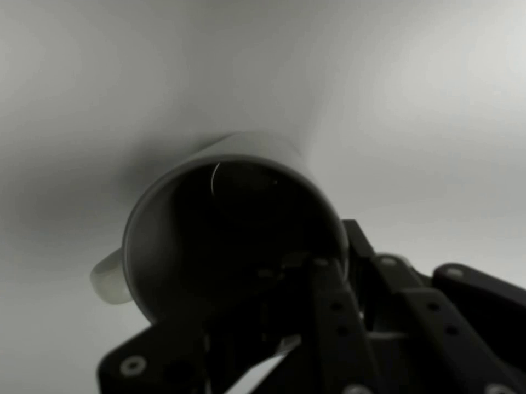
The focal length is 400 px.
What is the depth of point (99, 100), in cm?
24.4
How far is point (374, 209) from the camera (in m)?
0.271
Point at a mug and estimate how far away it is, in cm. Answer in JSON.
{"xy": [235, 214], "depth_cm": 26.9}
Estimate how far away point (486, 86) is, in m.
0.249
